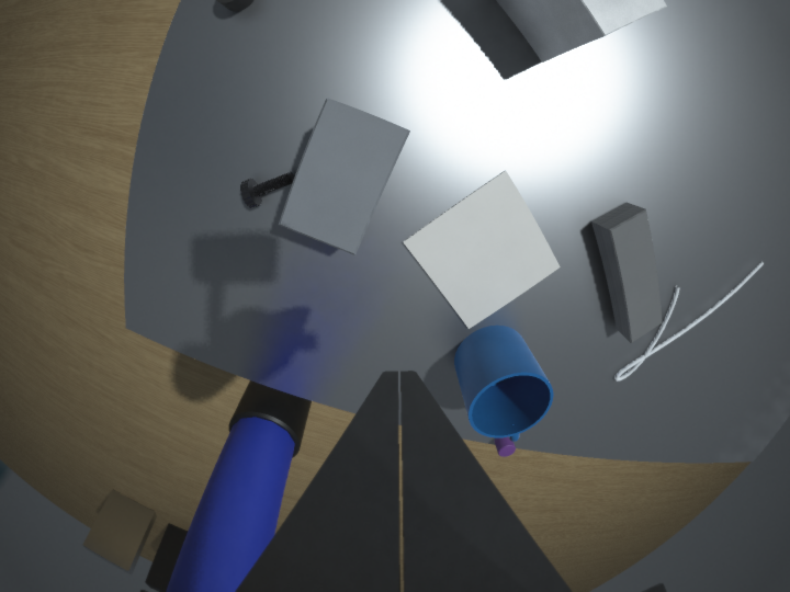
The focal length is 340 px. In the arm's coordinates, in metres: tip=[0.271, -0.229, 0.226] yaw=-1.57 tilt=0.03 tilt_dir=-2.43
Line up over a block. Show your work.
Block: at (342, 175)
Where the gripper would land: (393, 240)
Gap right in the picture ≈ -0.031 m
Gap up in the picture ≈ 0.060 m
Picture right, in the arm's axes = (cos(yaw), sin(yaw)) = (cos(-1.57), sin(-1.57)) = (0.001, -1.000)
Picture up, in the arm's axes = (-sin(yaw), cos(yaw)) = (1.000, 0.001)
Move = gap right × picture right + gap up × picture up = -0.031 × (0.001, -1.000) + 0.060 × (1.000, 0.001) = (0.060, 0.031) m
Goal = tip + move = (0.271, -0.229) + (0.060, 0.031) = (0.331, -0.198) m
Length of the move = √(0.060² + 0.031²) = 0.068 m
Lined up to begin with (within 0.02 m)? 0.068 ≥ 0.02, so no
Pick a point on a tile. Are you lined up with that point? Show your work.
Tile: at (484, 250)
Where the gripper would land: (393, 240)
Gap right in the picture ≈ 0.078 m
Gap up in the picture ≈ -0.009 m
Picture right, in the arm's axes = (cos(yaw), sin(yaw)) = (cos(-1.57), sin(-1.57)) = (0.001, -1.000)
Picture up, in the arm's axes = (-sin(yaw), cos(yaw)) = (1.000, 0.001)
Move = gap right × picture right + gap up × picture up = 0.078 × (0.001, -1.000) + (-0.009) × (1.000, 0.001) = (-0.009, -0.078) m
Goal = tip + move = (0.271, -0.229) + (-0.009, -0.078) = (0.262, -0.307) m
Length of the move = √((-0.009)² + (-0.078)²) = 0.079 m
Lined up (within 0.02 m)? 0.079 ≥ 0.02, so no
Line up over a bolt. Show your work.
Bolt: at (256, 191)
Where the gripper would land: (393, 240)
Gap right in the picture ≈ -0.108 m
Gap up in the picture ≈ 0.050 m
Picture right, in the arm's axes = (cos(yaw), sin(yaw)) = (cos(-1.57), sin(-1.57)) = (0.001, -1.000)
Picture up, in the arm's axes = (-sin(yaw), cos(yaw)) = (1.000, 0.001)
Move = gap right × picture right + gap up × picture up = -0.108 × (0.001, -1.000) + 0.050 × (1.000, 0.001) = (0.050, 0.108) m
Goal = tip + move = (0.271, -0.229) + (0.050, 0.108) = (0.321, -0.121) m
Length of the move = √(0.050² + 0.108²) = 0.119 m
Lined up to begin with (within 0.02 m)? 0.119 ≥ 0.02, so no
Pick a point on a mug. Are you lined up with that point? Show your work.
Mug: at (507, 397)
Where the gripper would land: (393, 240)
Gap right in the picture ≈ 0.112 m
Gap up in the picture ≈ -0.154 m
Picture right, in the arm's axes = (cos(yaw), sin(yaw)) = (cos(-1.57), sin(-1.57)) = (0.001, -1.000)
Picture up, in the arm's axes = (-sin(yaw), cos(yaw)) = (1.000, 0.001)
Move = gap right × picture right + gap up × picture up = 0.112 × (0.001, -1.000) + (-0.154) × (1.000, 0.001) = (-0.154, -0.112) m
Goal = tip + move = (0.271, -0.229) + (-0.154, -0.112) = (0.117, -0.341) m
Length of the move = √((-0.154)² + (-0.112)²) = 0.190 m
Lined up (within 0.02 m)? 0.190 ≥ 0.02, so no
